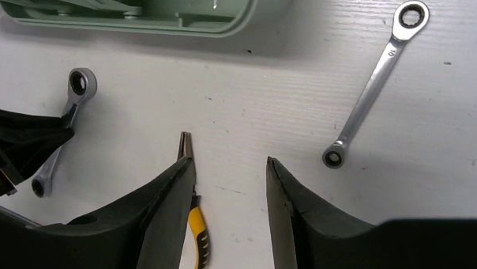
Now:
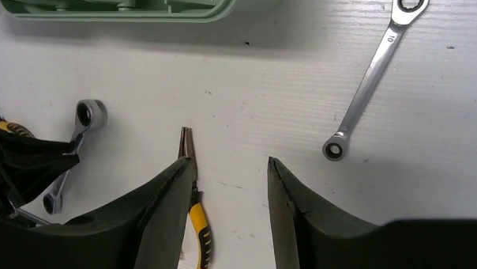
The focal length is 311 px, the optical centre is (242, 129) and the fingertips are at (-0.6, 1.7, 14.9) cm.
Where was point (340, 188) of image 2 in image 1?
[339, 194]
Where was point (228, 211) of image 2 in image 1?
[226, 215]
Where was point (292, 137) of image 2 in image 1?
[292, 144]
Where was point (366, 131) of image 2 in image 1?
[365, 140]
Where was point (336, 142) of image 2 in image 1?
[335, 151]
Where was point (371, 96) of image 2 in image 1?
[370, 107]
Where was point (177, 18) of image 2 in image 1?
[188, 32]
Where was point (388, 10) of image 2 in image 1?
[389, 25]
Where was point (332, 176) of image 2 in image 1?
[330, 183]
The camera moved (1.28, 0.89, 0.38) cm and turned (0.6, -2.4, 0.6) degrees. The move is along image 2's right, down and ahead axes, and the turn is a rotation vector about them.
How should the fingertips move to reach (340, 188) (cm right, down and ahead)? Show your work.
Match in image 1: (339, 194)
Lens distortion: small
With the camera's turn undone = (339, 194) rotated by (-0.6, 2.4, -0.6) degrees = (354, 197)
Shift in x = 354 - 340 = 14 px
Pixels from centre = 354 - 242 = 112 px
Depth = (focal length · move right - pixels from centre · move ahead) / shift = (311 · 1.28 - 112 · 0.38) / 14 = (398.08 - 42.56) / 14 = 355.52 / 14 = 25.4 cm
Right of the camera = (x - centre x) · depth / focal length = (340 - 242) · 25.4 / 311 = 8.0 cm
Down from the camera = (y - centre y) · depth / focal length = (188 - 129) · 25.4 / 311 = 4.8 cm
Offset = (right, down, depth) - fingertips = (8.0, 4.8, 25.4) - (-0.6, 1.7, 14.9) = (8.6, 3.1, 10.5) cm
Between the fingers? no
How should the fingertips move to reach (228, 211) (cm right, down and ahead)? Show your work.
Match in image 1: (226, 215)
Lens distortion: small
With the camera's turn undone = (226, 215) rotated by (-0.6, 2.4, -0.6) degrees = (240, 219)
Shift in x = 240 - 228 = 12 px
Pixels from centre = 240 - 242 = -2 px
Depth = (focal length · move right - pixels from centre · move ahead) / shift = (311 · 1.28 - (-2) · 0.38) / 12 = (398.08 - (-0.76)) / 12 = 398.84 / 12 = 33.2 cm
Right of the camera = (x - centre x) · depth / focal length = (228 - 242) · 33.2 / 311 = -1.5 cm
Down from the camera = (y - centre y) · depth / focal length = (211 - 129) · 33.2 / 311 = 8.8 cm
Offset = (right, down, depth) - fingertips = (-1.5, 8.8, 33.2) - (-0.6, 1.7, 14.9) = (-0.9, 7.1, 18.3) cm
Between the fingers? no
